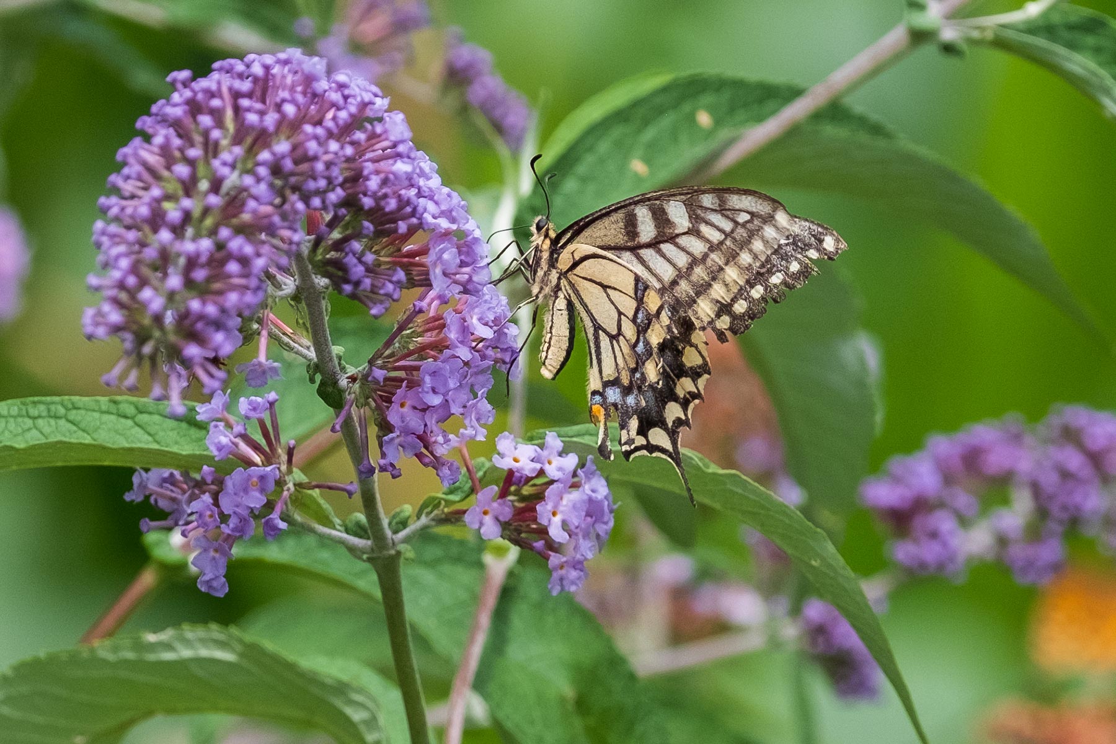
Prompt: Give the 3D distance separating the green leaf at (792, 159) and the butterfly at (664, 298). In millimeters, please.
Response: Close to 35 mm.

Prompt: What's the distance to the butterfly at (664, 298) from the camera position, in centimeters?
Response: Approximately 28.6 cm.

